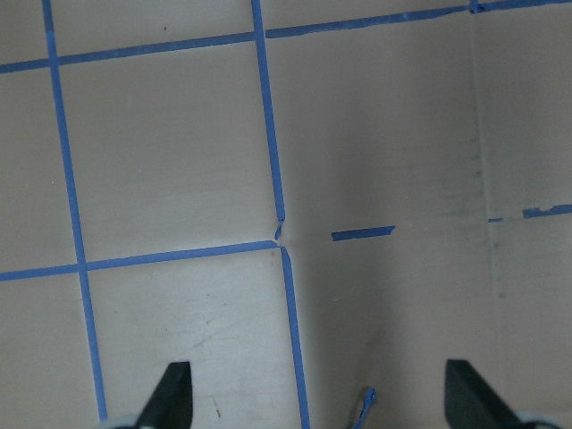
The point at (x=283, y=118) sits 0.48 m from the camera.
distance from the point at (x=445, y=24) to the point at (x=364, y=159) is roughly 0.18 m
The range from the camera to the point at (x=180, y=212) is 0.49 m.
